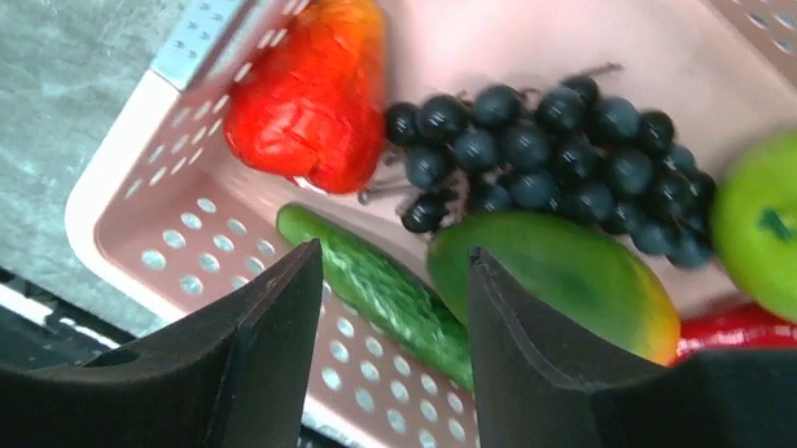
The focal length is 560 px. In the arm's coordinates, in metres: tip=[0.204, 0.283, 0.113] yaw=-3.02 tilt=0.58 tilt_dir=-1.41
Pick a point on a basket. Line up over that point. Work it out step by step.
Basket: at (178, 232)
Going straight down, the gripper lands at: (404, 180)
Offset right in the image ≈ -0.081 m
Offset up in the image ≈ -0.014 m
Image right, in the arm's axes = (cos(yaw), sin(yaw)) = (cos(-3.02), sin(-3.02)) = (-0.993, -0.121)
Image up, in the arm's axes = (-sin(yaw), cos(yaw)) = (0.121, -0.993)
Move = offset right × image right + offset up × image up = -0.081 × (-0.993, -0.121) + (-0.014) × (0.121, -0.993) = (0.079, 0.024) m
New position = tip + move = (0.204, 0.283) + (0.079, 0.024) = (0.283, 0.307) m
Distance to move = √(0.079² + 0.024²) = 0.083 m
Already lined up (within 0.02 m)? 0.083 ≥ 0.02, so no
